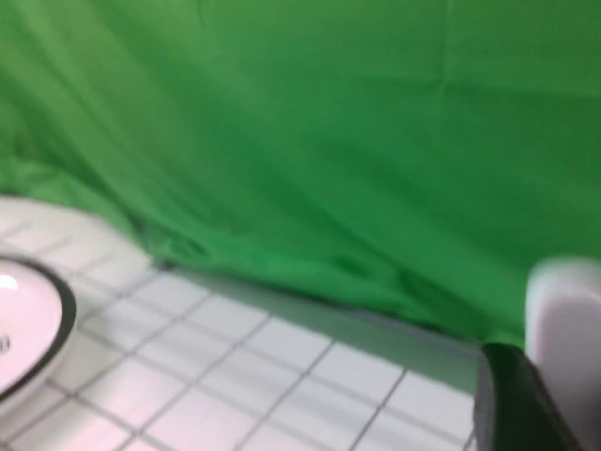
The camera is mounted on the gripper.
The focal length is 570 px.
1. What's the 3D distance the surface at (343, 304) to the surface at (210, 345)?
Best guess: 91 millimetres.
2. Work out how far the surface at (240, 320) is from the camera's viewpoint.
Its depth is about 362 millimetres.
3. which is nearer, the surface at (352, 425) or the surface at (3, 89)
The surface at (352, 425) is nearer.
